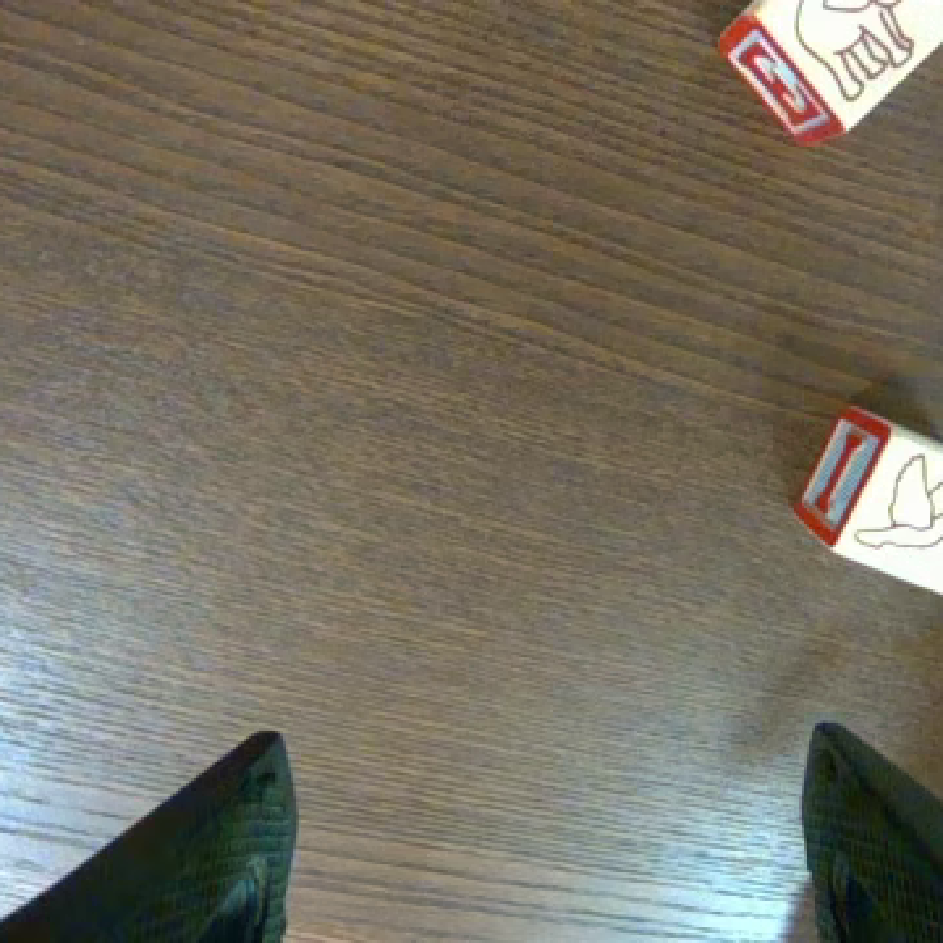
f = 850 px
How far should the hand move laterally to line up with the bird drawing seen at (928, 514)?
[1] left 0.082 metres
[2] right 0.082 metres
[2] right 0.082 metres
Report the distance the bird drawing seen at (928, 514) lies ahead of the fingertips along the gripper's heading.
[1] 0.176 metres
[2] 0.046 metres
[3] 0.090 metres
[3] 0.090 metres
